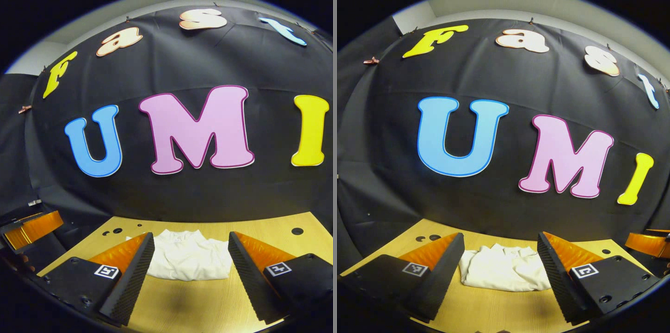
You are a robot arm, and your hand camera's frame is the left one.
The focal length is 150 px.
Operator: I need to know which is nearer the camera, the smooth pale wooden table at pixel [277, 231] or the surface at [221, 229].
Robot: smooth pale wooden table at pixel [277, 231]
Operator: The surface at [83, 225] — depth? Report lengths in m.
Robot: 0.770
Operator: How far into the scene is the surface at [232, 92], counting from the camera? Report lengths in m.
Robot: 0.366
Operator: Is the surface at [283, 123] farther from the camera than the surface at [265, 252], or is it the other way around?
Robot: surface at [283, 123]
